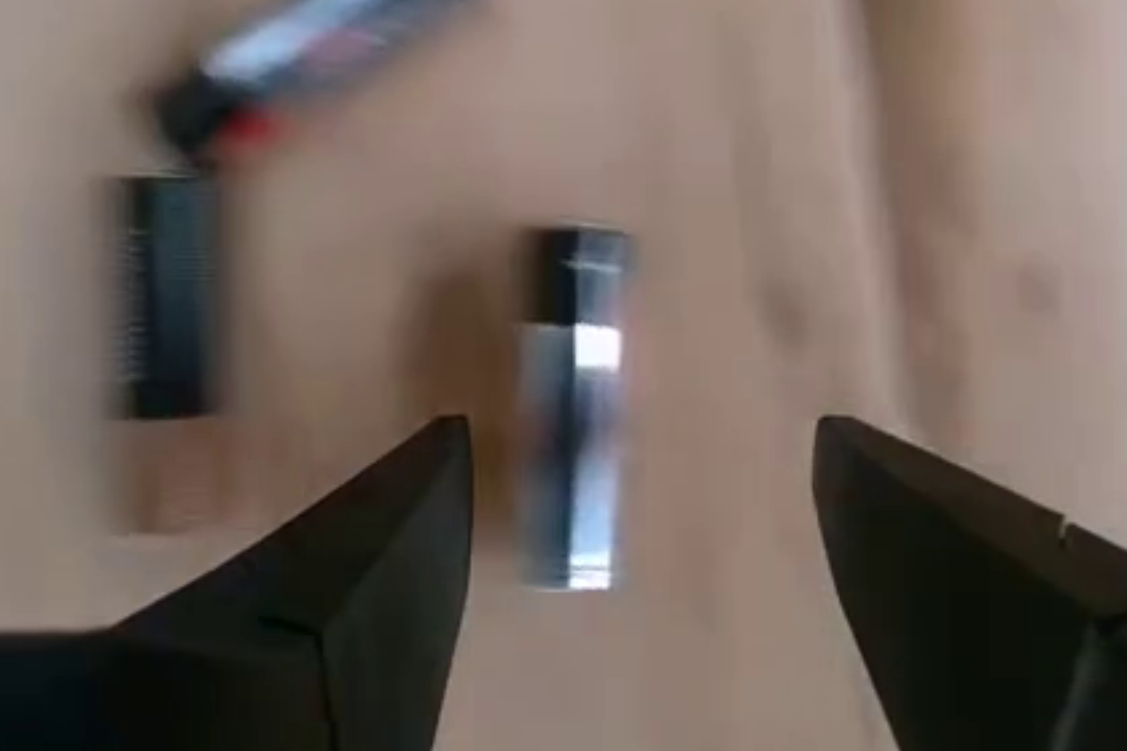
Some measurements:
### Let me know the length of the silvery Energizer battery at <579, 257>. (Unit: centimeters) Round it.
5 centimeters.

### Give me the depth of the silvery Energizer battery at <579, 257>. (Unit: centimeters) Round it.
12 centimeters.

